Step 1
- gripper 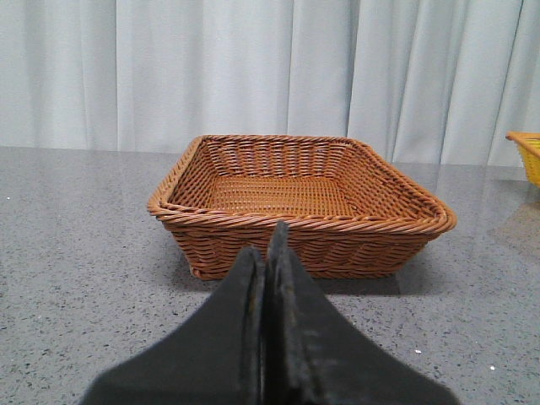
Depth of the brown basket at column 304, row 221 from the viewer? 30.0 centimeters
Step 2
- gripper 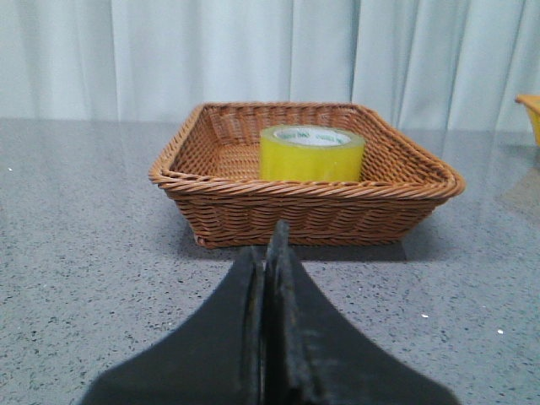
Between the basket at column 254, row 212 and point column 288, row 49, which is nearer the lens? The basket at column 254, row 212
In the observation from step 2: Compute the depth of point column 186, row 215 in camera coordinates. 32.0 centimeters
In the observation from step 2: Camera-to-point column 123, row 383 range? 5.5 centimeters
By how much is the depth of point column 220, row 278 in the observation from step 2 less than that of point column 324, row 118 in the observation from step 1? 48.0 centimeters
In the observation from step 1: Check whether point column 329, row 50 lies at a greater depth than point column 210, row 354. Yes
